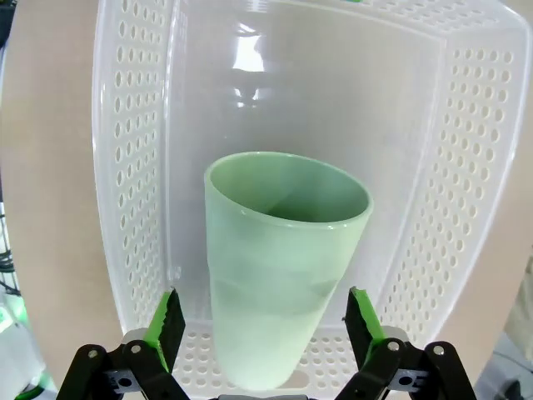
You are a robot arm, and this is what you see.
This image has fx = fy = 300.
To grasp the cup, the gripper must open about 72 mm.
